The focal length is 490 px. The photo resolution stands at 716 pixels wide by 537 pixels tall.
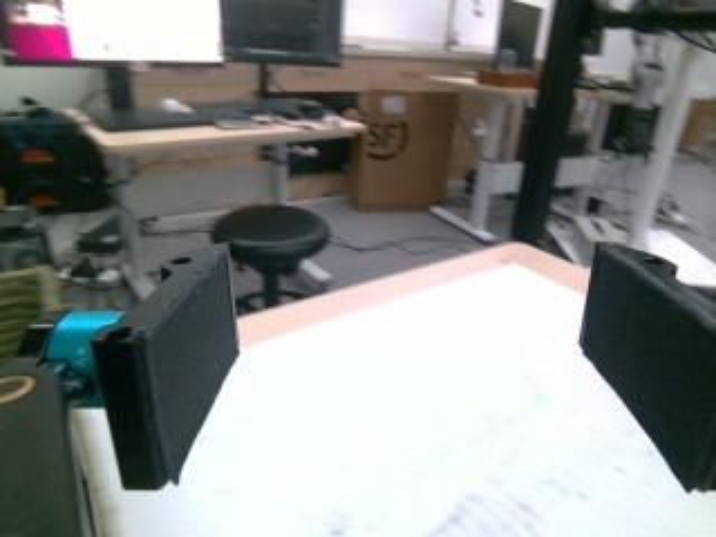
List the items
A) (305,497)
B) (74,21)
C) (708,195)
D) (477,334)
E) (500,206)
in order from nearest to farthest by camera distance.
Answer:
(305,497), (477,334), (74,21), (500,206), (708,195)

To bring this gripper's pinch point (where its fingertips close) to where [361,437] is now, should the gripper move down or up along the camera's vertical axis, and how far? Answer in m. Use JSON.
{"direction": "down", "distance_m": 0.125}

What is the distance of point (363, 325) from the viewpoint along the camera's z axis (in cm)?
50.7

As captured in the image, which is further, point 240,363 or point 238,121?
point 238,121

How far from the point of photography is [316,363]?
1.463 feet

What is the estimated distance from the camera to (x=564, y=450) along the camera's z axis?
1.188 ft

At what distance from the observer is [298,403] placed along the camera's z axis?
0.396 metres

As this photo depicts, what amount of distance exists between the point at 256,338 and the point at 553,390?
28.2 cm

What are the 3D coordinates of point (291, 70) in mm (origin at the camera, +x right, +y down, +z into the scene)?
(-346, -1042, 2556)

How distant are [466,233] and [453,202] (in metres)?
0.451

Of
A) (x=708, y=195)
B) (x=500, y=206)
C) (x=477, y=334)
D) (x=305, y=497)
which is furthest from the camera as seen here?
(x=708, y=195)

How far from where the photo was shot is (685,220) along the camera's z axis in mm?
2784

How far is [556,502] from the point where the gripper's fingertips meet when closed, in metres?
0.286

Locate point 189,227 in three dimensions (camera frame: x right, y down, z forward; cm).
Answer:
(-84.3, -20.7, 244.3)

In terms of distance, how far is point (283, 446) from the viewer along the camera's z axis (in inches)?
13.96

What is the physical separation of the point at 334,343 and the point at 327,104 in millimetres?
2491

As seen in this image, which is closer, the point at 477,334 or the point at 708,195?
the point at 477,334

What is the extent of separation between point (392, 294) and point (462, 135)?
2.537m

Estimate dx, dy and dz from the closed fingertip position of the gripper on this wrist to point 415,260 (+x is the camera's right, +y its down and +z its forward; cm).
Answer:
(25.0, -3.8, 210.9)

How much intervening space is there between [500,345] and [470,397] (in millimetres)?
92

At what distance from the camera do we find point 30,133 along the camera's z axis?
7.561 feet

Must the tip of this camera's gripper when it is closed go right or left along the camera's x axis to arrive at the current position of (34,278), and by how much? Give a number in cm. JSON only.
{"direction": "left", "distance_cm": 22.9}

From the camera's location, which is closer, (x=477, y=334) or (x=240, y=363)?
(x=240, y=363)

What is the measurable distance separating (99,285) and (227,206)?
0.549 m

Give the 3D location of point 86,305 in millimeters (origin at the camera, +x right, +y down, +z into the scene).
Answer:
(-949, 129, 1708)

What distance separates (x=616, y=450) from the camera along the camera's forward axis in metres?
0.365

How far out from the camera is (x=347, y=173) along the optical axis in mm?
2933
